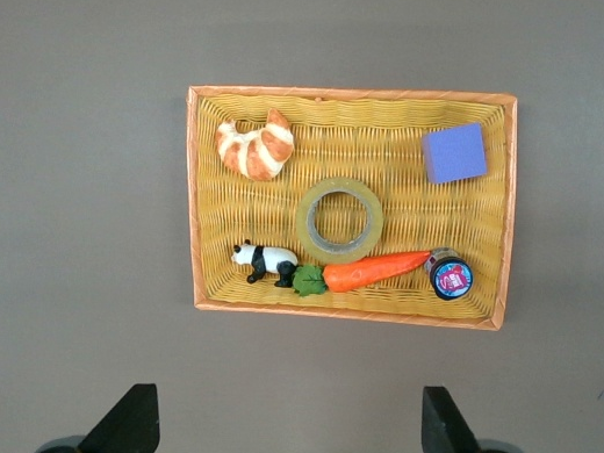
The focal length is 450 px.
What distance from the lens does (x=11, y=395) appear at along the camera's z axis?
2.345 ft

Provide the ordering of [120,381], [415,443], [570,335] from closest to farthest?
[570,335] → [415,443] → [120,381]

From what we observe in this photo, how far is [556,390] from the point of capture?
0.601 m

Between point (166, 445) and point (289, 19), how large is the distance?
647 mm

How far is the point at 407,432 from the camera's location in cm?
63.6

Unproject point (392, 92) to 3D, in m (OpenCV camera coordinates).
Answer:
(0.106, -0.157, 0.529)

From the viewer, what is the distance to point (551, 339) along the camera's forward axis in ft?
1.952

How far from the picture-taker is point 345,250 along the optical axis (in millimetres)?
589

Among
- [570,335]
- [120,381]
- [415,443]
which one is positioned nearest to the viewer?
[570,335]

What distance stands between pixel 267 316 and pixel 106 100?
37.9cm

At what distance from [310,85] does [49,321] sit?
0.525 meters

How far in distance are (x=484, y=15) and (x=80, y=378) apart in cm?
77.1

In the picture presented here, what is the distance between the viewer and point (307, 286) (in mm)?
592

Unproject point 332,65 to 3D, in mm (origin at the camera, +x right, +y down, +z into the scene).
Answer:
(41, -211, 598)

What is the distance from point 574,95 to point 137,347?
697 mm

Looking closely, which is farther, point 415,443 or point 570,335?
point 415,443

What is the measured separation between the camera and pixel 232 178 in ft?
2.051

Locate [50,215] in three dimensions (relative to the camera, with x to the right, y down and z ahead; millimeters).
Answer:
(-370, -16, 673)

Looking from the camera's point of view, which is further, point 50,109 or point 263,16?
point 50,109

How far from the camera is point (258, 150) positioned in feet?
1.880

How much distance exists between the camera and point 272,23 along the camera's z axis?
603 millimetres

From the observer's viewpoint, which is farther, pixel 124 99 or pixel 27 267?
pixel 27 267

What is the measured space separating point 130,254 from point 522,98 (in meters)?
0.577
